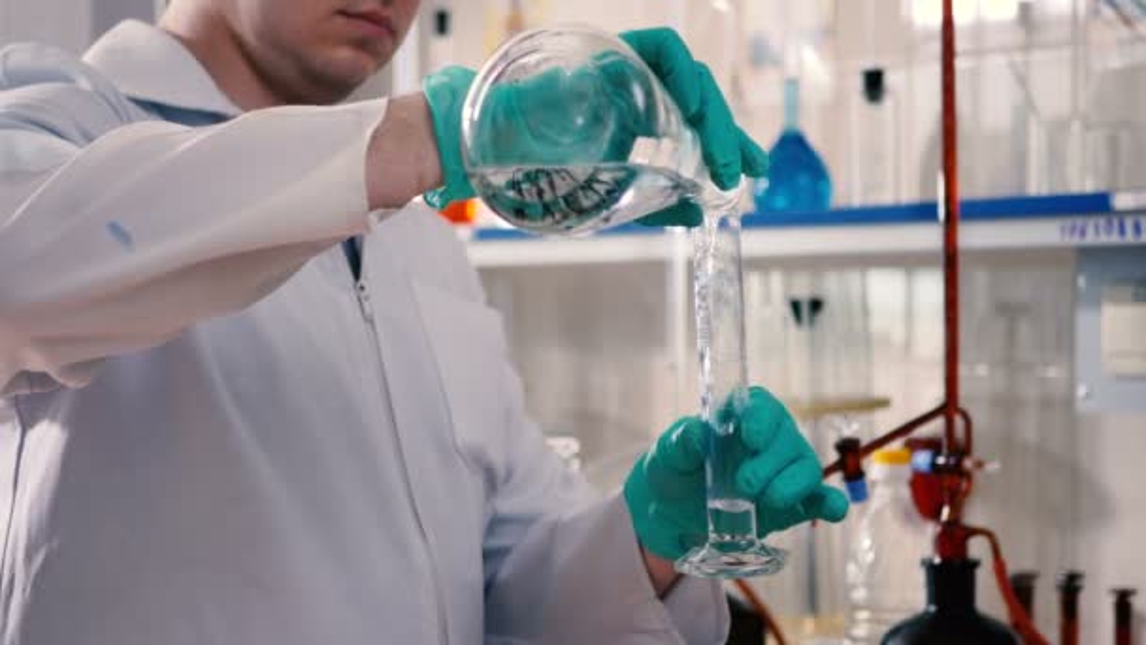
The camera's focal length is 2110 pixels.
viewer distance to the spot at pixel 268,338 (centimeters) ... 132
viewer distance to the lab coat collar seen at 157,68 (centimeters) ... 136
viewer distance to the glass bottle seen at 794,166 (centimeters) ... 207
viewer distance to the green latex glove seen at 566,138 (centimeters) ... 100
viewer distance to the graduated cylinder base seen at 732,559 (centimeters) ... 117
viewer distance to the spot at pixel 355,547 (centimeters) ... 133
